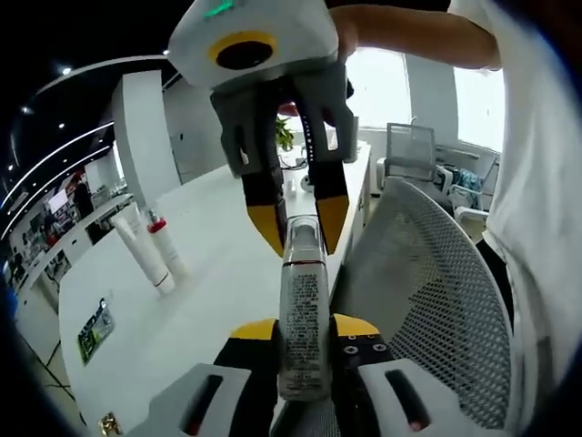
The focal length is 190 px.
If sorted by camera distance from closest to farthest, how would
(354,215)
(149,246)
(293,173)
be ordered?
(149,246)
(354,215)
(293,173)

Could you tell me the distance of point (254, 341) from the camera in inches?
3.08

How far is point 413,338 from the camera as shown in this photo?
0.112 m

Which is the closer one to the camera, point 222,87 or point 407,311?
point 222,87

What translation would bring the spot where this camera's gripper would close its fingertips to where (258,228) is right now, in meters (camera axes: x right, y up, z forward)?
(-0.027, 0.052, 0.012)

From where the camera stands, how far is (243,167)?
117mm

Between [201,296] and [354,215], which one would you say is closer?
[201,296]

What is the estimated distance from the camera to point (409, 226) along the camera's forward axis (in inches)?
7.13

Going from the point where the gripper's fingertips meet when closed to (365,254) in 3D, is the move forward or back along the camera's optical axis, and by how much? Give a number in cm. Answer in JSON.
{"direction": "forward", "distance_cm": 14.0}

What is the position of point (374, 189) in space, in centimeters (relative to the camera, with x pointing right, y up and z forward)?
(90.0, 49.9, 218.7)

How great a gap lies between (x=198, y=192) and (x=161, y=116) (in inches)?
93.16

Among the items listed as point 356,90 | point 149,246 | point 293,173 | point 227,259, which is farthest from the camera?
point 356,90

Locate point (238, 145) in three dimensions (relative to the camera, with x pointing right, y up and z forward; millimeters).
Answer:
(-40, 56, 112)

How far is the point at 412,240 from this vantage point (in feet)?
0.558

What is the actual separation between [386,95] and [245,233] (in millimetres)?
2388

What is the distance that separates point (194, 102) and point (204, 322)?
3.531m

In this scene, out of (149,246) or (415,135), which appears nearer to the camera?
(149,246)

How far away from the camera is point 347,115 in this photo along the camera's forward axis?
0.315ft

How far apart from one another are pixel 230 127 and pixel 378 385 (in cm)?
15.1

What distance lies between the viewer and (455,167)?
1237mm

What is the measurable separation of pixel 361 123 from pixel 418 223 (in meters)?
2.369

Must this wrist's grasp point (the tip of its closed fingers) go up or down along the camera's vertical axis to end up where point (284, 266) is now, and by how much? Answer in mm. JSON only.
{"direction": "up", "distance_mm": 28}

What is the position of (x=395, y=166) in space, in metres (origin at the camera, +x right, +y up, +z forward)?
(0.813, 0.554, 1.442)

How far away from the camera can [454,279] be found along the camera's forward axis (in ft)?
0.327

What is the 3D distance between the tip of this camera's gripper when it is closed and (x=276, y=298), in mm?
174

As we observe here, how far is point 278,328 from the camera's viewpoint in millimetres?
96

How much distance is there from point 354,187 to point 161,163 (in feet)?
9.303
